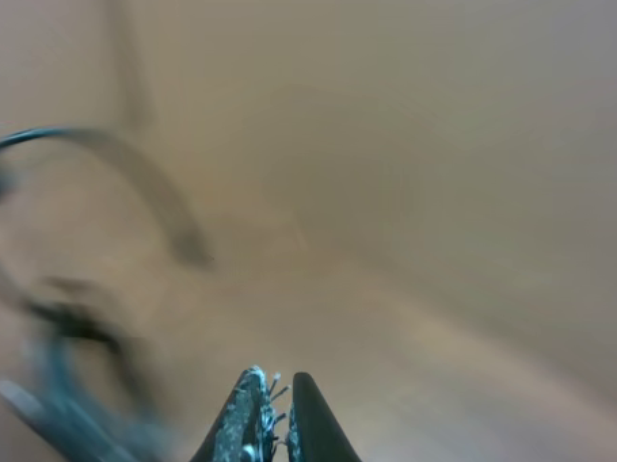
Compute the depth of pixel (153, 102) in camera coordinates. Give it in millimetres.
roughly 985 millimetres
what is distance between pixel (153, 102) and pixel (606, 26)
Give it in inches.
roughly 34.1 inches
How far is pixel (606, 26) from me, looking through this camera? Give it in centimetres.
roughly 37.0 centimetres
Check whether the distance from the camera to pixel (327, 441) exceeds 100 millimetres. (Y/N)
N
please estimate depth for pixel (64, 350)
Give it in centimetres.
roughly 55.8 centimetres
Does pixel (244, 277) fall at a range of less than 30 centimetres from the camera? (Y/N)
N
